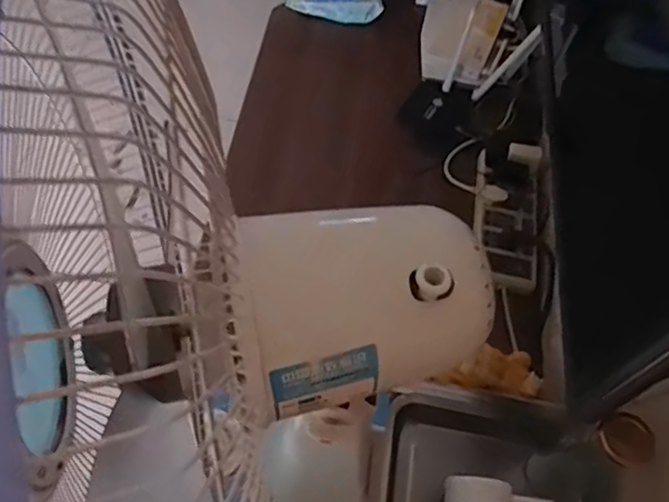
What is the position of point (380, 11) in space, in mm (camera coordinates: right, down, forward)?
(103, -540, 1402)

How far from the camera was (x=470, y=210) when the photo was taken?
1.139 meters

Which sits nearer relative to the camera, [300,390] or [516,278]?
[300,390]

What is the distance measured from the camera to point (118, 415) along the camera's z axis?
11.09 inches

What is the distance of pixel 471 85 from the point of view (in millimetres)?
1270

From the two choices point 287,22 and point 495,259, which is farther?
point 287,22

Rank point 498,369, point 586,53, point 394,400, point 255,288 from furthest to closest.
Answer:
point 586,53 → point 498,369 → point 394,400 → point 255,288

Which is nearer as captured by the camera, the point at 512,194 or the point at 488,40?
the point at 512,194

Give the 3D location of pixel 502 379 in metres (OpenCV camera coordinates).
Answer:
(0.220, 0.168, 0.825)

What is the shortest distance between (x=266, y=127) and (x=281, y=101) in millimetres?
66

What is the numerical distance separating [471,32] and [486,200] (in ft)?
1.211

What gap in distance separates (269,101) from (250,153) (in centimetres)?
12.1

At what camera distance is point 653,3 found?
4.250 feet

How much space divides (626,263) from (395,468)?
55.06 inches

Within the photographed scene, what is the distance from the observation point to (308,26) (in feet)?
4.605

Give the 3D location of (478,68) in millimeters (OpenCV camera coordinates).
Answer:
(287, -366, 1260)

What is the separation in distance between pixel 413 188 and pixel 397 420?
1.791 feet

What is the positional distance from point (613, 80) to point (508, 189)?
589 mm

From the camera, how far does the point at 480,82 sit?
126.5cm

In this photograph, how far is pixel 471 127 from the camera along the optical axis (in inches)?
48.31

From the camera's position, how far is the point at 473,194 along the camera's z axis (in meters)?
1.149

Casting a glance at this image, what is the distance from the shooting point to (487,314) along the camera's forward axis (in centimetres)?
32.7

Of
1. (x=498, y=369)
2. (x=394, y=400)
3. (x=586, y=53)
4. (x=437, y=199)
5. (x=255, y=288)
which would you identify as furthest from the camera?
(x=586, y=53)
